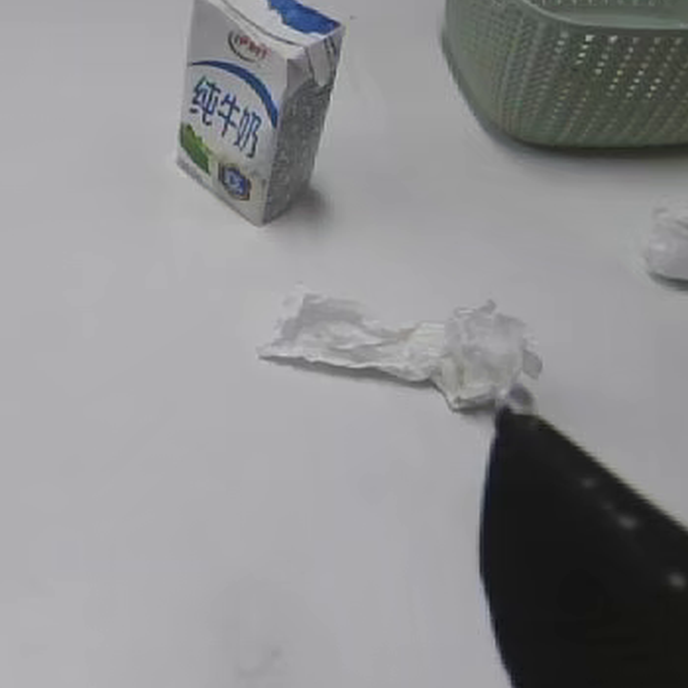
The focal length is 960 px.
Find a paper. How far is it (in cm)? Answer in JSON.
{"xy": [476, 356], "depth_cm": 37.9}
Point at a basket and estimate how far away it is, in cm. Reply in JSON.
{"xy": [590, 36], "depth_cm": 44.9}
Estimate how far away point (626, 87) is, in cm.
47.4
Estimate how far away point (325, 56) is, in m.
0.38
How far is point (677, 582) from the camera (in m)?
0.08
